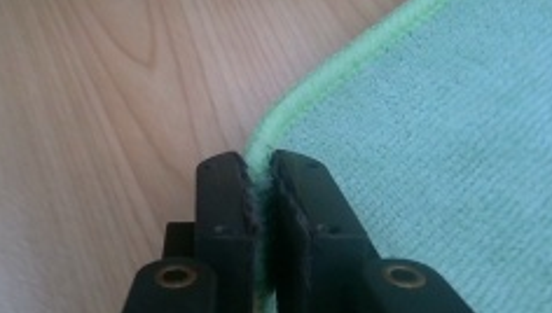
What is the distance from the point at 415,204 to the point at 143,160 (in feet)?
0.220

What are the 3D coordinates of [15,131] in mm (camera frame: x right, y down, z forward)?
(-71, -7, 130)

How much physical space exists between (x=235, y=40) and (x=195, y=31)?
1.2 centimetres

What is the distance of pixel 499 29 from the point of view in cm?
13.8

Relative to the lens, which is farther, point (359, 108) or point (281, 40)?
point (281, 40)

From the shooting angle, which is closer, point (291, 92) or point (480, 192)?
point (480, 192)

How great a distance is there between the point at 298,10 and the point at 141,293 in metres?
0.110

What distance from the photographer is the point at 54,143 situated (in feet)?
0.426

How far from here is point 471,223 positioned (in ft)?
0.342

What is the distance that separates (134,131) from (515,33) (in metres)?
0.101

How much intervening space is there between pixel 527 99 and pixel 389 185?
40 millimetres

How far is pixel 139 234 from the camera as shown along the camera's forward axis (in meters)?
0.122

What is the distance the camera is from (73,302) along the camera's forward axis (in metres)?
0.114

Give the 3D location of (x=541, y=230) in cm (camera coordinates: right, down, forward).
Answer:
(5.0, 1.4, 10.4)

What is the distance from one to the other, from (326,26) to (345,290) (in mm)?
96

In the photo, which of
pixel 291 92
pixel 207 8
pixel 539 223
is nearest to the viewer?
pixel 539 223

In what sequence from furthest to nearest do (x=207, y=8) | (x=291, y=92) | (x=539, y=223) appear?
(x=207, y=8)
(x=291, y=92)
(x=539, y=223)

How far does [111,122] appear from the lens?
0.438ft

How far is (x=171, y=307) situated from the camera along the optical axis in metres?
0.063

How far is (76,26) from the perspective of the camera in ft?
0.475

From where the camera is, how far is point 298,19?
0.498ft

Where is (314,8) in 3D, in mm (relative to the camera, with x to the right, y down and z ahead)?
(11, -44, 154)

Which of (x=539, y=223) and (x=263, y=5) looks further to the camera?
(x=263, y=5)
